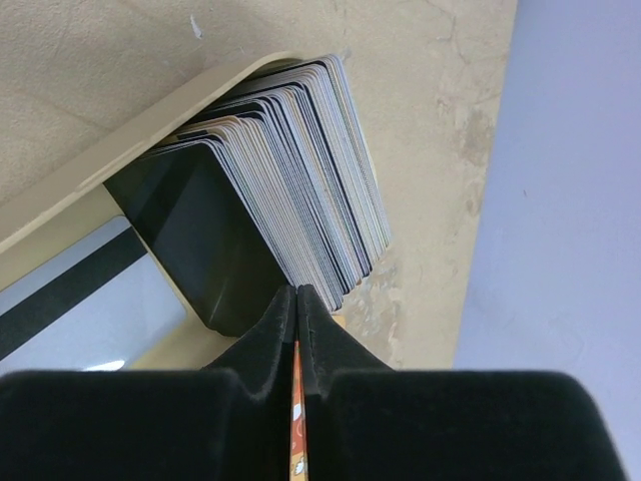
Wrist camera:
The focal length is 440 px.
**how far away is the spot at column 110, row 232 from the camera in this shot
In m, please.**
0.157 meters

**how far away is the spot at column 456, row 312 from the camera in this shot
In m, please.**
0.389 meters

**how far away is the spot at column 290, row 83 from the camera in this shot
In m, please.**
0.140 meters

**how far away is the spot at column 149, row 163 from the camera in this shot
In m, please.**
0.129 meters

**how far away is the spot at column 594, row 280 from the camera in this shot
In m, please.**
0.344 meters

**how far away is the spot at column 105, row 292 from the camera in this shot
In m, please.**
0.158 meters

